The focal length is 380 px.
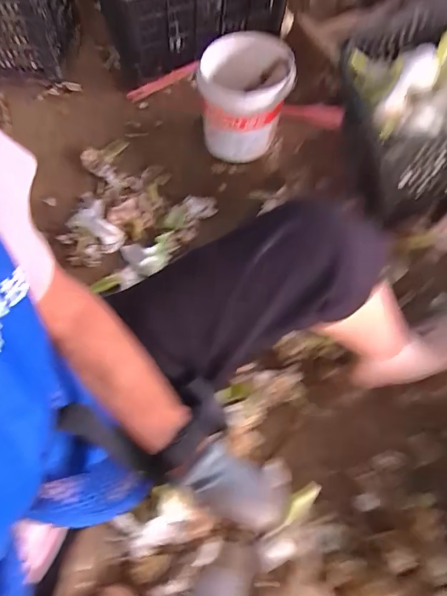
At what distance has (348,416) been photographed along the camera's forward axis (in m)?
0.68

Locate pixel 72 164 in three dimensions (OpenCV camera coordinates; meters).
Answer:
(-0.377, -0.330, 0.916)

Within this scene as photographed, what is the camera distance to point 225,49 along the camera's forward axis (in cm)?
85.7

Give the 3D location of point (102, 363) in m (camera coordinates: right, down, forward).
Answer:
(-0.119, 0.064, 0.361)

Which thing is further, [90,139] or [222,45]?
[90,139]

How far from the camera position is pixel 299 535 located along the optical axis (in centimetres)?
59.6

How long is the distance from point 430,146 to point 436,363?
356 mm

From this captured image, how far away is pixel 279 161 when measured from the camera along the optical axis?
943 mm

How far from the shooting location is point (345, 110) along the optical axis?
102.4cm

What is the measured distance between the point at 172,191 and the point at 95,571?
0.76m

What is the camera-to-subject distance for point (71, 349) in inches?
13.92

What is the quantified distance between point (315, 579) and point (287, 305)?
0.44 metres

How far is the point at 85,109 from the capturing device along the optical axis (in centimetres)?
101.4

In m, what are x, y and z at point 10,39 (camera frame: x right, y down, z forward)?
(-0.545, -0.656, 0.927)

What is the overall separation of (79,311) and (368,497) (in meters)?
0.54

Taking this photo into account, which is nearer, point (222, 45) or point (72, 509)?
point (72, 509)

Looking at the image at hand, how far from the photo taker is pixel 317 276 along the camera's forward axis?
358 mm

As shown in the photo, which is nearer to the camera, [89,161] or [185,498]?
[185,498]

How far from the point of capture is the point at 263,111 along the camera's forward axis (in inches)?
32.08

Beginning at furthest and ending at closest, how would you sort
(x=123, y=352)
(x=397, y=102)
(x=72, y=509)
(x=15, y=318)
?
(x=397, y=102), (x=123, y=352), (x=72, y=509), (x=15, y=318)

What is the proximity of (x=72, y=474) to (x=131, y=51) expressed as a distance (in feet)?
3.67

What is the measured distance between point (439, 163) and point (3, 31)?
1.04 meters

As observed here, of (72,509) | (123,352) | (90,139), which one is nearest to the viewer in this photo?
(72,509)
